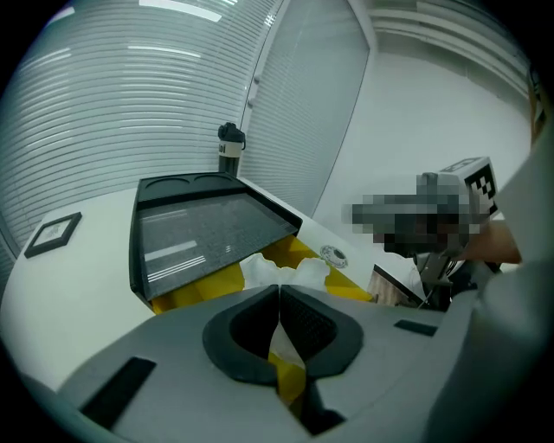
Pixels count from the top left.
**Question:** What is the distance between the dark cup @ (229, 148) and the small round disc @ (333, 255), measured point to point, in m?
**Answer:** 0.434 m

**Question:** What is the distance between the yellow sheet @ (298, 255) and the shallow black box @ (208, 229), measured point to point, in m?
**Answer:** 0.136 m

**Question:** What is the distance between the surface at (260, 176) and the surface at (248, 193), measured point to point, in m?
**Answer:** 0.456 m

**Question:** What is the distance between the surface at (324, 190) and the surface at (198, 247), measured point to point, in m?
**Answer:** 1.416 m

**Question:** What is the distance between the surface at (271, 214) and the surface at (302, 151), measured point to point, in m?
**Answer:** 0.751 m

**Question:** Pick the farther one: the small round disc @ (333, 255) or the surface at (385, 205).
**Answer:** the small round disc @ (333, 255)

